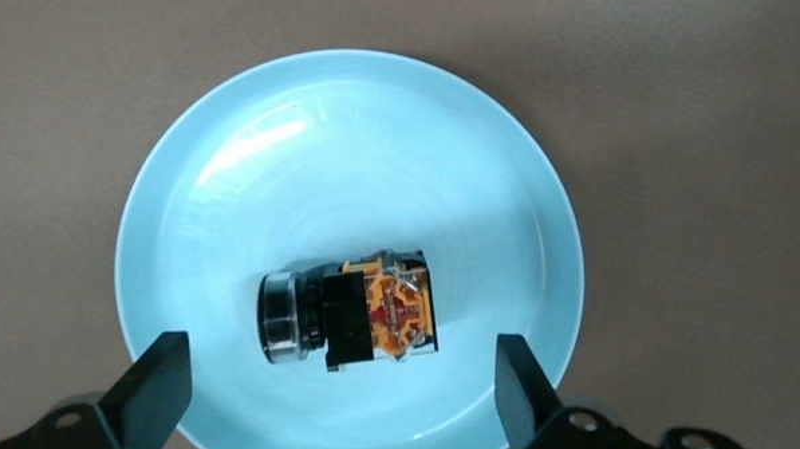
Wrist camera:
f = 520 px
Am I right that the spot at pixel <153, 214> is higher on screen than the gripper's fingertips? Yes.
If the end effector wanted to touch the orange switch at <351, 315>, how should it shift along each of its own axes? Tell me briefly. It's 0.001 m right, 0.004 m up and 0.030 m forward.
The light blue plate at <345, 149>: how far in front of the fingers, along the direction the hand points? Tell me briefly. Close to 0.053 m.
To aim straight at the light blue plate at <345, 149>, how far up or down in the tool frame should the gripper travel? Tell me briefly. Just 0.065 m up.
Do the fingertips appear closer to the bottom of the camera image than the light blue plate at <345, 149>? Yes.
